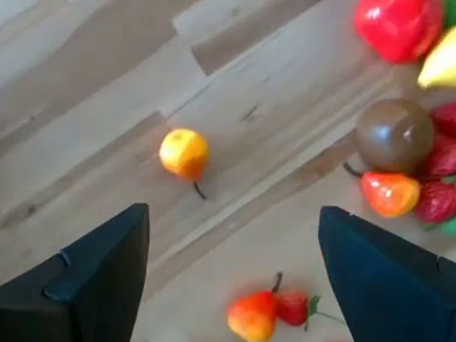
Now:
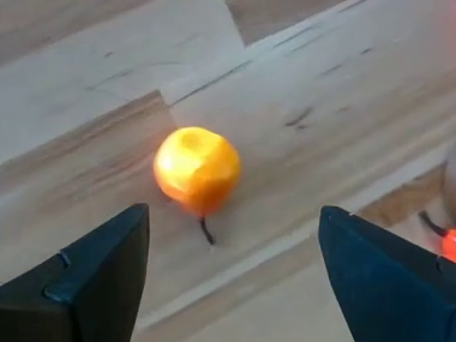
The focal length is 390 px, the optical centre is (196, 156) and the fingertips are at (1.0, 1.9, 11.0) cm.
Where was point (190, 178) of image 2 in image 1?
[178, 160]
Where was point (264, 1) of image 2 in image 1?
[214, 47]
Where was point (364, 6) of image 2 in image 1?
[278, 39]
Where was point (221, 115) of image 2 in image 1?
[199, 120]
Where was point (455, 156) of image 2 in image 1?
[361, 124]
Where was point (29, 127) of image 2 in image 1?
[87, 143]
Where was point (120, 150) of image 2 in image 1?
[141, 149]
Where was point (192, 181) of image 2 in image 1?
[180, 162]
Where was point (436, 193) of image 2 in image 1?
[353, 150]
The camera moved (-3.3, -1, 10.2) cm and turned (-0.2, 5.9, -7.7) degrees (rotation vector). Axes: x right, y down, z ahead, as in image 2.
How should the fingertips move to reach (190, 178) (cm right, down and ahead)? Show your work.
Same point in image 1: (178, 160)
Lens distortion: small
Corrected for the turn = (178, 160) rotated by (0.2, -5.9, 7.7) degrees = (137, 153)
Shift in x = 137 - 190 = -53 px
Pixels from centre = 137 - 196 = -59 px
Depth = (focal length × move right - pixels from centre × move ahead) / shift = (390 × (-3.3) - (-59) × 10.2) / (-53) = (-1287 - (-601.8)) / (-53) = -685.2 / (-53) = 12.9 cm
Right of the camera = (x - centre x) × depth / focal length = (190 - 196) × 12.9 / 390 = -0.2 cm
Down from the camera = (y - centre y) × depth / focal length = (178 - 156) × 12.9 / 390 = 0.7 cm
From the fingertips = (right, down, depth) - fingertips = (-0.2, 0.7, 12.9) - (1.0, 1.9, 11.0) = (-1.2, -1.2, 1.9) cm
Between the fingers? no
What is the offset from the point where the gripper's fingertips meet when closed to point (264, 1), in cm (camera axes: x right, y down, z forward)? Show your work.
Same point in image 1: (214, 47)
Lens distortion: small
Corrected for the turn = (214, 47) rotated by (0.2, -5.9, 7.7) degrees = (188, 46)
Shift in x = 188 - 264 = -76 px
Pixels from centre = 188 - 196 = -8 px
Depth = (focal length × move right - pixels from centre × move ahead) / shift = (390 × (-3.3) - (-8) × 10.2) / (-76) = (-1287 - (-81.6)) / (-76) = -1205.4 / (-76) = 15.9 cm
Right of the camera = (x - centre x) × depth / focal length = (264 - 196) × 15.9 / 390 = 2.8 cm
Down from the camera = (y - centre y) × depth / focal length = (1 - 156) × 15.9 / 390 = -6.3 cm
From the fingertips = (right, down, depth) - fingertips = (2.8, -6.3, 15.9) - (1.0, 1.9, 11.0) = (1.8, -8.2, 4.9) cm
Between the fingers? no
